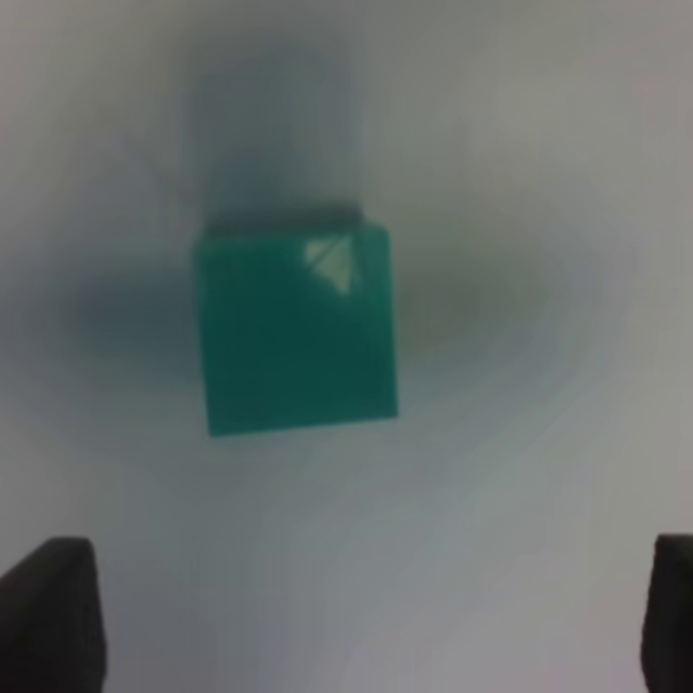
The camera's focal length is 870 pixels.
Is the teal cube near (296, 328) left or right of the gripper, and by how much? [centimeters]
Left 1.6 cm
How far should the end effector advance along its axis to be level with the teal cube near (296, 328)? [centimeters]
5.8 cm
